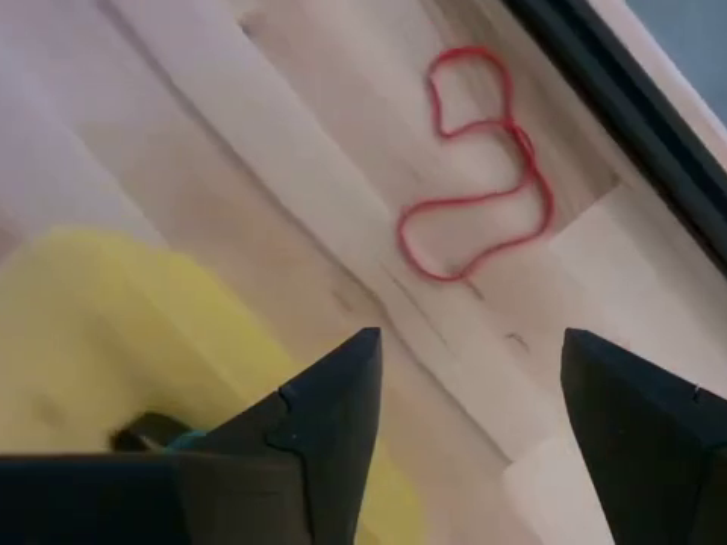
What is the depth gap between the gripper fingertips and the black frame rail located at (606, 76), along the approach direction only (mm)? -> around 120 millimetres
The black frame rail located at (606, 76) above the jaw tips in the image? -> yes
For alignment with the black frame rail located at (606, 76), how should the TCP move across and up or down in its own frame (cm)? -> right: 6.0 centimetres, up: 6.0 centimetres
